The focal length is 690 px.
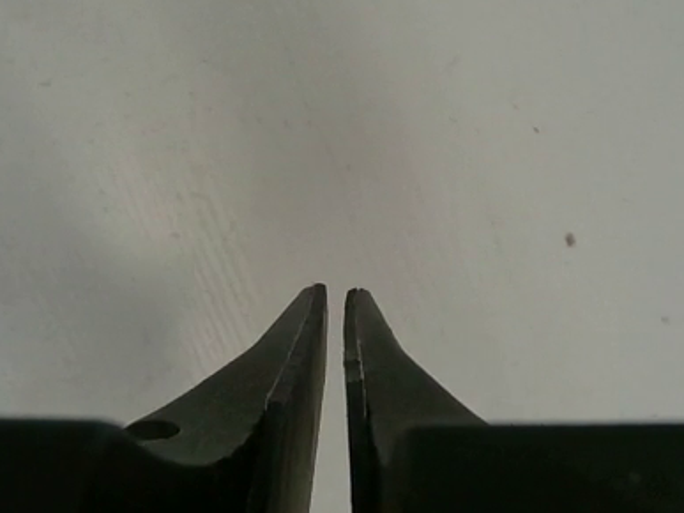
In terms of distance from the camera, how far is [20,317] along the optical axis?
0.25 metres

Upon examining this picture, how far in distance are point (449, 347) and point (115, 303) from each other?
0.466 ft

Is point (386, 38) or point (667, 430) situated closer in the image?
point (667, 430)

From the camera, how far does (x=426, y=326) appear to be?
0.996 ft

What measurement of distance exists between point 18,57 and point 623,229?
278 millimetres

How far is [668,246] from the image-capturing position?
350mm

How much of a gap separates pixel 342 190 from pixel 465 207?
5.9cm

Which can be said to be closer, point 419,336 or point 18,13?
point 18,13

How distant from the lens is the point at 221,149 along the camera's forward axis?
0.892ft

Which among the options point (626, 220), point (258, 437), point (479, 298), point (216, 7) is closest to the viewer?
point (258, 437)

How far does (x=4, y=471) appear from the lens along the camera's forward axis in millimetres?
34

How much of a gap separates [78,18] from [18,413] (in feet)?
0.47

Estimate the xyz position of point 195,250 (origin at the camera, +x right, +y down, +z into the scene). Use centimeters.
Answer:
(-5.6, -0.3, 26.9)

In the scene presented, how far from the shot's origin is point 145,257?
10.36 inches

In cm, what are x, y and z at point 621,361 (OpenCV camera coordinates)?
(13.9, 5.2, 34.0)

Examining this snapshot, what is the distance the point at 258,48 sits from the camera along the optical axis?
0.28 m

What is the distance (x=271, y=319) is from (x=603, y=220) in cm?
17.2

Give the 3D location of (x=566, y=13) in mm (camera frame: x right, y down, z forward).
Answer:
(109, -118, 326)

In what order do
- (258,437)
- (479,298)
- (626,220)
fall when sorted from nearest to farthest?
(258,437) → (479,298) → (626,220)

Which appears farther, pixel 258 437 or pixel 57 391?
pixel 57 391

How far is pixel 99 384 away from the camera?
0.26 metres

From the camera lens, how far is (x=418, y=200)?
30.1 cm

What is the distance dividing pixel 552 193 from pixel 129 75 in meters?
0.20
